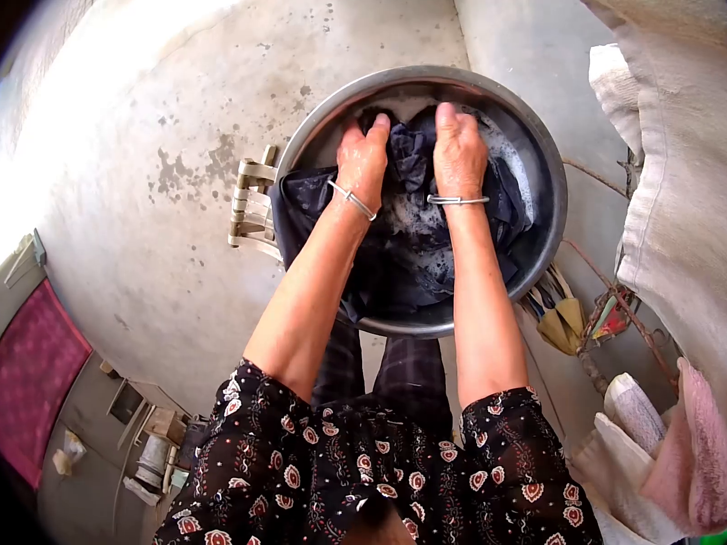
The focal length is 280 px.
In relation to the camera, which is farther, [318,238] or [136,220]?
[136,220]

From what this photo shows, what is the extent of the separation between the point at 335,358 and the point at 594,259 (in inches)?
22.09

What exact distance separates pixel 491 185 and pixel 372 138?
6.45 inches

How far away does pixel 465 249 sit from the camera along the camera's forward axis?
10.53 inches

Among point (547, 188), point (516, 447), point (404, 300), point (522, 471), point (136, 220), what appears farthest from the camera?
point (136, 220)

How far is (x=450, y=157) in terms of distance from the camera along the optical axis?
0.256m

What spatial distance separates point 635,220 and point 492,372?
0.200 metres

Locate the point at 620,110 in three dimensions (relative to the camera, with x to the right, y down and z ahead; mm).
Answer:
(189, -124, 115)

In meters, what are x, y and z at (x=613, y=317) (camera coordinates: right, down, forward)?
(0.348, 0.065, 0.274)

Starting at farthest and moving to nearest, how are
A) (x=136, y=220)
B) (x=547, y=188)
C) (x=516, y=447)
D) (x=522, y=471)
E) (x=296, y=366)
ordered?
1. (x=136, y=220)
2. (x=547, y=188)
3. (x=296, y=366)
4. (x=516, y=447)
5. (x=522, y=471)

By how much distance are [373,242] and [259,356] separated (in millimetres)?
202

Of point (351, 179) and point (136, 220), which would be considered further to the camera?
point (136, 220)

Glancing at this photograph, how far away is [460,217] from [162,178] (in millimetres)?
1231

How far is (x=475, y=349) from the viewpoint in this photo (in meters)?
0.270

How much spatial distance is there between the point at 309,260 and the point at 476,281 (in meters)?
0.164

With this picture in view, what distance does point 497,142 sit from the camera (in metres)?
0.312

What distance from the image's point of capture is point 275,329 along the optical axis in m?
0.245

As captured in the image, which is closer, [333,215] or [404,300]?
[333,215]

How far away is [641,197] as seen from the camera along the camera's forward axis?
0.116 metres

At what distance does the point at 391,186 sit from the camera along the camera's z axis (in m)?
0.307

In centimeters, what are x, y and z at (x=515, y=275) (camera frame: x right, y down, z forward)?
(21.9, 0.4, 36.7)

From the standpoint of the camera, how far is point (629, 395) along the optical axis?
0.144 meters

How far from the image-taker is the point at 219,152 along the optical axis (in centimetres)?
87.6
